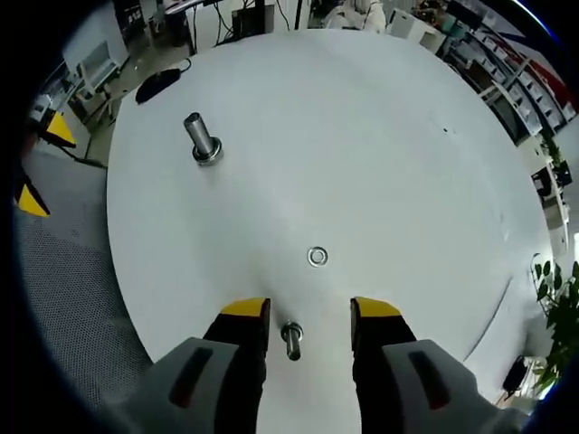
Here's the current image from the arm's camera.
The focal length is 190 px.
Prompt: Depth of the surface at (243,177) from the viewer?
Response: That's 0.203 m.

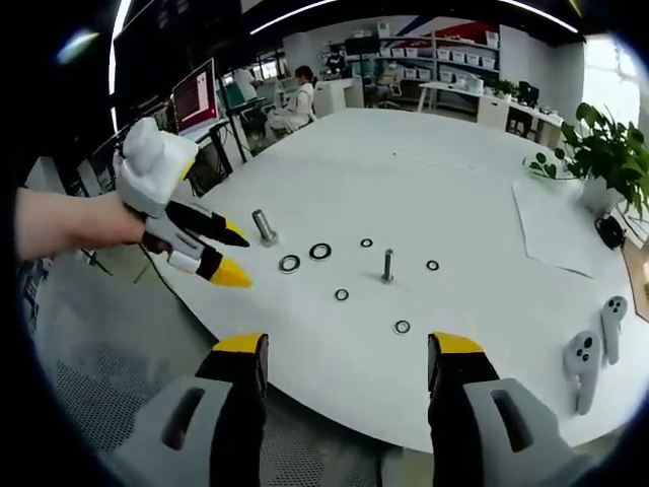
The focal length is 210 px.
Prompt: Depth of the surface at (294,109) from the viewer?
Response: That's 2.041 m.

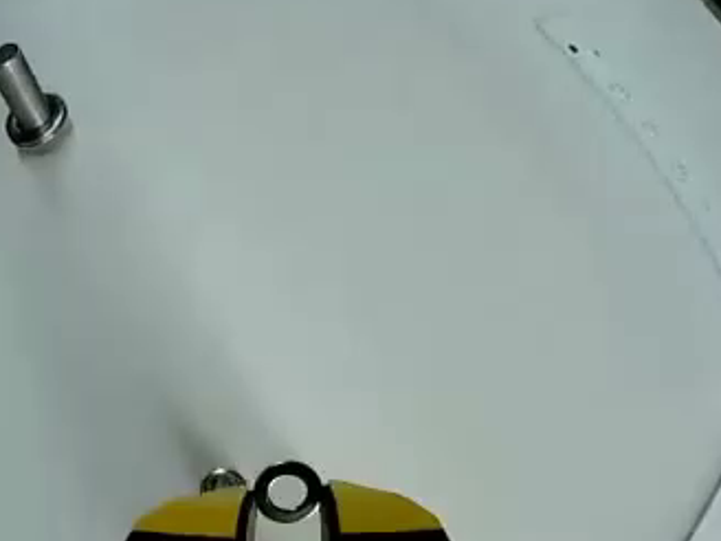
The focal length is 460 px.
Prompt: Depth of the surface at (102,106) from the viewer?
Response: That's 0.225 m.

